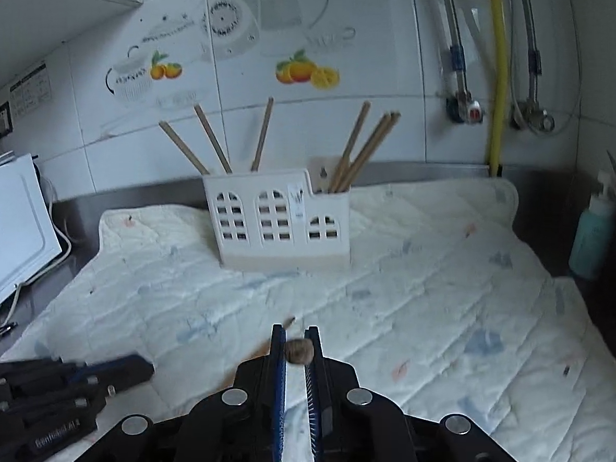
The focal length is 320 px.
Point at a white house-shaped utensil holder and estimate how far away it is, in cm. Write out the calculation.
Location: (275, 218)
Edge pixels: (212, 221), (349, 220)
Apparent size = sqrt((349 - 212)^2 + (221 - 220)^2) = 137 px
Actual size: about 18.8 cm
Depth = focal length * actual size / apparent size = 320 * 18.8 / 137 = 43.9 cm
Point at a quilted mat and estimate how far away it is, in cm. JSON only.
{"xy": [447, 318], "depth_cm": 31.3}
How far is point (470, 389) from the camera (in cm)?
22.8
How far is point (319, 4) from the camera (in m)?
0.38
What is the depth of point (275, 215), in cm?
40.9
